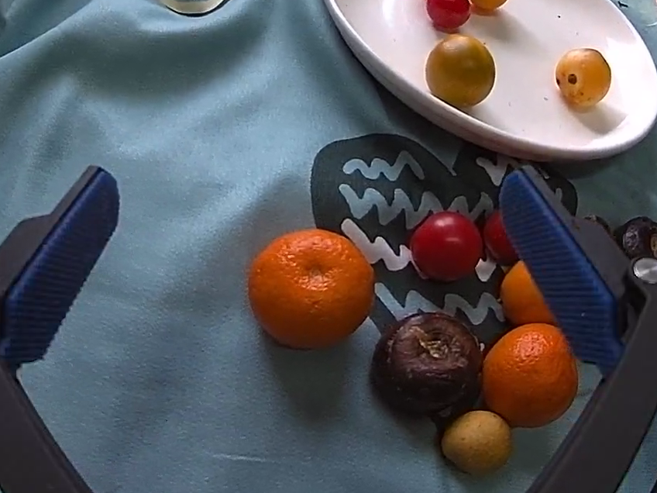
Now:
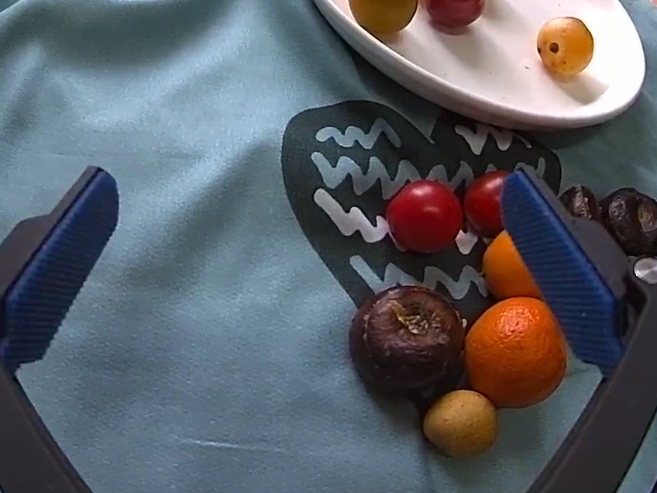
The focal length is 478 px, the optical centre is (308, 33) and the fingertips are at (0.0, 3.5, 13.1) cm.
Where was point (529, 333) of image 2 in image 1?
[544, 358]
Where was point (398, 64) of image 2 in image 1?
[421, 97]
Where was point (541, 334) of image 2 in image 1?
[555, 358]
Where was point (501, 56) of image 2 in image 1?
[521, 87]
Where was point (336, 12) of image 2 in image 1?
[361, 45]
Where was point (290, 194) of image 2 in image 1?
[319, 223]
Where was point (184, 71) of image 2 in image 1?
[215, 102]
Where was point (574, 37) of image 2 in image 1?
[592, 68]
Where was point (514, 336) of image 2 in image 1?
[529, 360]
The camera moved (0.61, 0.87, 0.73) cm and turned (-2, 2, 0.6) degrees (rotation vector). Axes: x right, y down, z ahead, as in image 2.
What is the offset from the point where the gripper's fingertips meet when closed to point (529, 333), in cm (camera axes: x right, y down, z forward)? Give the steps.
Match in image 1: (544, 358)
Lens distortion: too large to triangulate
Estimated depth ≈ 12.7 cm
Right of the camera ≈ 7.6 cm
Down from the camera ≈ 10.3 cm
From the fingertips = (right, down, depth) - fingertips = (7.6, 10.3, 12.7) - (0.0, 3.5, 13.1) = (7.6, 6.8, -0.4) cm
Between the fingers? no
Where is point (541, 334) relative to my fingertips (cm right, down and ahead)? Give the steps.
Match in image 1: (555, 358)
Lens distortion: too large to triangulate
Estimated depth ≈ 12.7 cm
Right of the camera ≈ 8.1 cm
Down from the camera ≈ 10.5 cm
From the fingertips = (right, down, depth) - fingertips = (8.1, 10.5, 12.7) - (0.0, 3.5, 13.1) = (8.1, 7.0, -0.4) cm
Between the fingers? no
